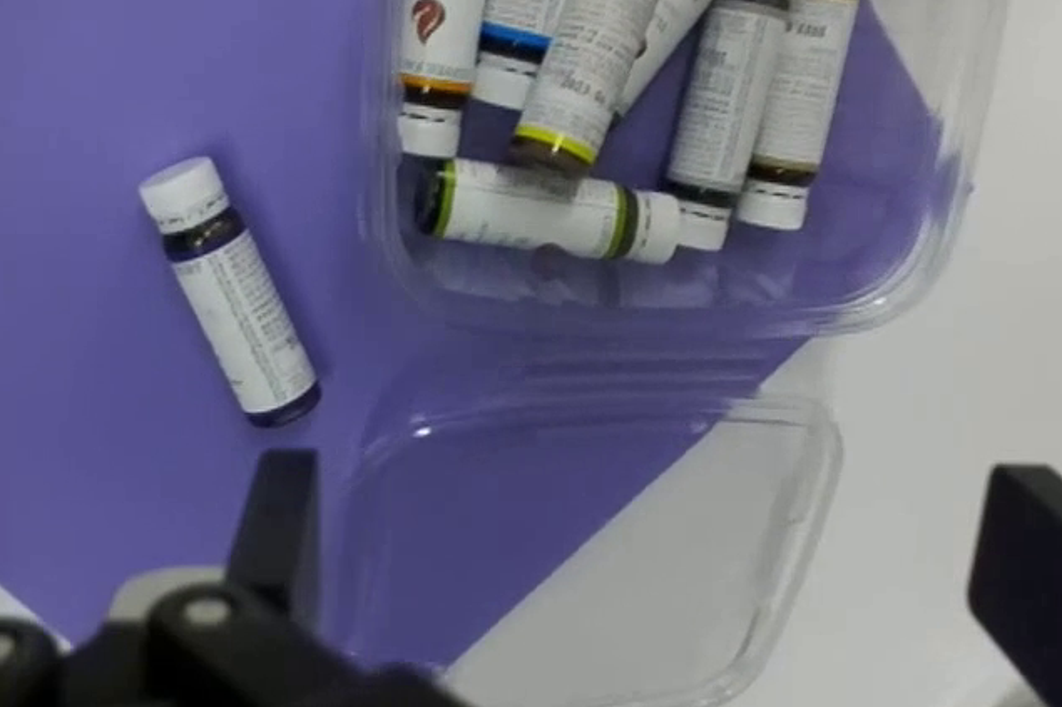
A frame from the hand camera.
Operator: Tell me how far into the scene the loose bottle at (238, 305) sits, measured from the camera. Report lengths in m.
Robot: About 0.34 metres
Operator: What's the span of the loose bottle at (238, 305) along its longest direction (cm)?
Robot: About 8 centimetres
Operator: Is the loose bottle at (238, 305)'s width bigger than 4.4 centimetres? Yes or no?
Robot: No
